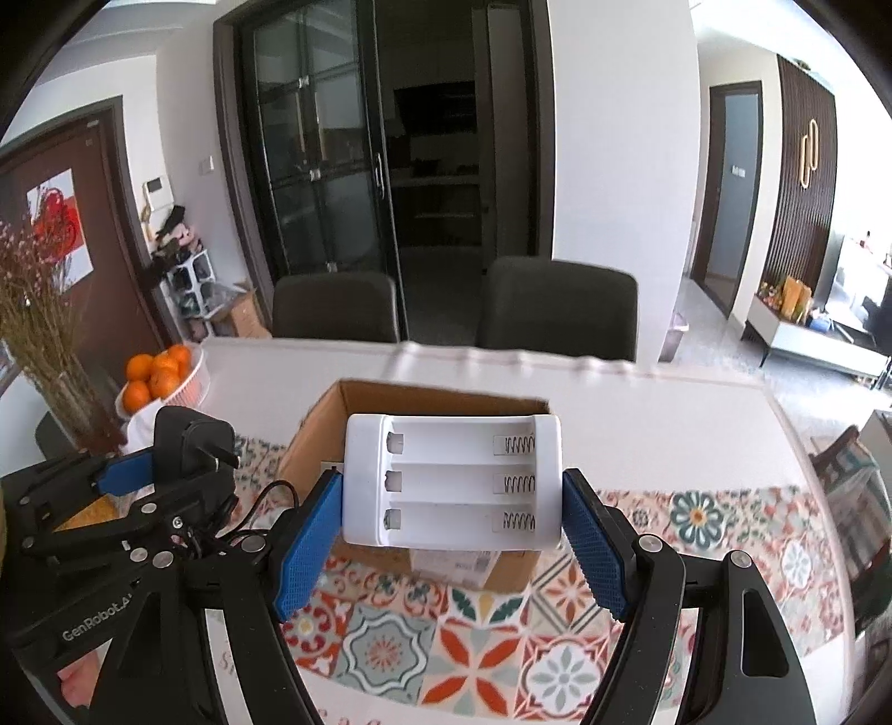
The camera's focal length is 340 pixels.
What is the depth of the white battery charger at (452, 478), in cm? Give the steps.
Real span ≈ 4.7 cm
Edges: (452, 550), (453, 416)
Apparent span = √((453 - 452)² + (550 - 416)²) = 134 px
Distance from the camera = focal length · real span / apparent span = 340 · 4.7 / 134 = 11.9 cm
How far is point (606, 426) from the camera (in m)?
0.491
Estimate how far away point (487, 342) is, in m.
0.830
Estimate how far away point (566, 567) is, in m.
0.332
